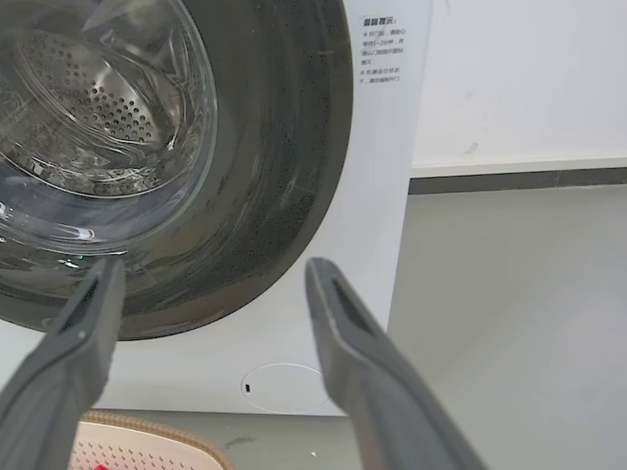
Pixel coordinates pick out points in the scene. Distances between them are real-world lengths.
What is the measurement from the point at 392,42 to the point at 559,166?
34.19 inches

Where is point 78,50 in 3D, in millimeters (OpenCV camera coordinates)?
(-203, -163, 372)

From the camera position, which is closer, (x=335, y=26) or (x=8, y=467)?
(x=8, y=467)

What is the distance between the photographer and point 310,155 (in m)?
0.344

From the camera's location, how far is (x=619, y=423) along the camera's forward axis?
0.672 meters

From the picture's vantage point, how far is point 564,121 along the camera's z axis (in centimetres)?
104.2

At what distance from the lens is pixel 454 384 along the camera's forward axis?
28.19 inches

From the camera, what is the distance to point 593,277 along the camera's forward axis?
2.961 ft

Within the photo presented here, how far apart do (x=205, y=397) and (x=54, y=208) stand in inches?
12.65

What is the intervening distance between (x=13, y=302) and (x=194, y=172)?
0.827 ft

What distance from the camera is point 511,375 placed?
73.4cm

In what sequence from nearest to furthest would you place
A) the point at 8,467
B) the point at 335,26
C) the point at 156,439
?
the point at 8,467
the point at 335,26
the point at 156,439

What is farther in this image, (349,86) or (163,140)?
(163,140)

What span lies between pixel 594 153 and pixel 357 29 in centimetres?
92.4

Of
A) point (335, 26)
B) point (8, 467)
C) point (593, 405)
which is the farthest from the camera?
point (593, 405)

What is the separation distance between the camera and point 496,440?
0.646 metres

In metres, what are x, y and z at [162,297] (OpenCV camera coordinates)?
(-0.147, 0.061, 0.435)

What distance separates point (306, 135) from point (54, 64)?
0.242 metres

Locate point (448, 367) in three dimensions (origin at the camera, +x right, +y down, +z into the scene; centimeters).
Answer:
(19.5, 19.8, 74.1)

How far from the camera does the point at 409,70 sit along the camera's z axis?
36.3 cm

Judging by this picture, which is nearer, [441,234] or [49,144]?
[49,144]

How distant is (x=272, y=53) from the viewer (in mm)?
307

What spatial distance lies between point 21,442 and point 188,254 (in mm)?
364
